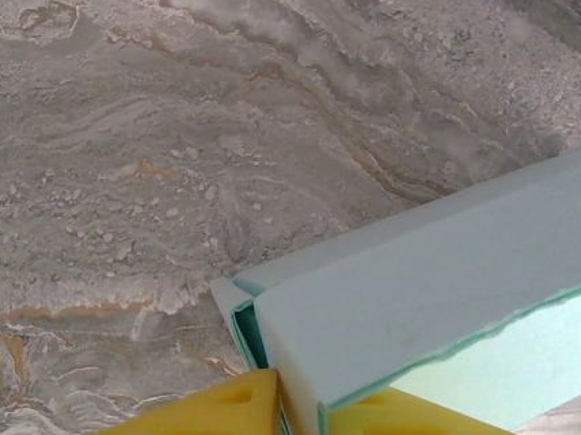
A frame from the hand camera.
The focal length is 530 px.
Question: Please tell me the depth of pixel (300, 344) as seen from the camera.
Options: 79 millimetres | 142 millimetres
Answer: 79 millimetres

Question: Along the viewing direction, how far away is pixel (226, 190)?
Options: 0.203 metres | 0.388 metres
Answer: 0.203 metres

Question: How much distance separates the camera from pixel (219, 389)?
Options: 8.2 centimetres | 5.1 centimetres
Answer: 8.2 centimetres

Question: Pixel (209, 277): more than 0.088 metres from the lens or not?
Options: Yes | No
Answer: Yes

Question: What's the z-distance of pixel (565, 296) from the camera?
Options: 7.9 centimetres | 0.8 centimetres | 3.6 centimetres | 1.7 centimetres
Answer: 7.9 centimetres

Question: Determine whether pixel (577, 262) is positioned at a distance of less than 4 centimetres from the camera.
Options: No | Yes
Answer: No

